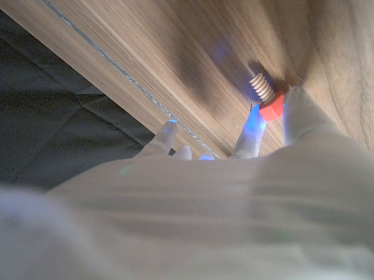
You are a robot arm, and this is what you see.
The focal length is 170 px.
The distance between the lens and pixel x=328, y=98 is 11 centimetres.
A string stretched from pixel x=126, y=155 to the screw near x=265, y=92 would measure 51 centimetres.
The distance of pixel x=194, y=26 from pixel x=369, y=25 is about 11 centimetres.
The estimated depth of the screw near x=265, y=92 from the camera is 13 centimetres.
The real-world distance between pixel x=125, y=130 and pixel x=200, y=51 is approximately 45 centimetres.
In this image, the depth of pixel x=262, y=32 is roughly 11 centimetres.
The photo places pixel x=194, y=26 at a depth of 14 centimetres.
